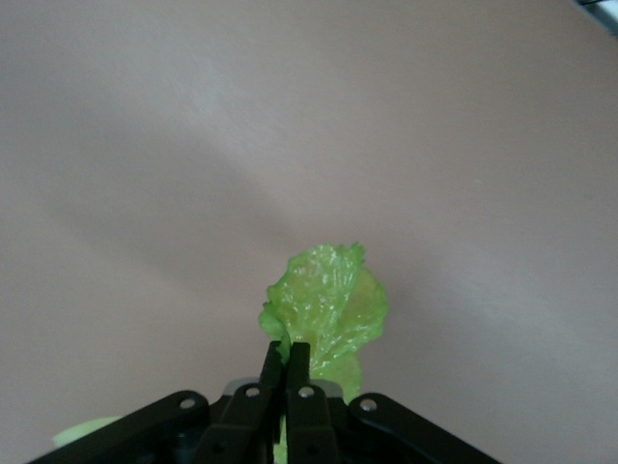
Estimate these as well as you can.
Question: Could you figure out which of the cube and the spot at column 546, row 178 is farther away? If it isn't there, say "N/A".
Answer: N/A

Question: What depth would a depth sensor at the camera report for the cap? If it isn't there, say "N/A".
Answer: N/A

Question: Work out how far the spot at column 537, row 50 is from the camera's viewpoint.
Answer: 33.2 cm.

Question: what depth is the crinkled green leaf at
If it isn't there, say "N/A".
Answer: 17.5 cm.

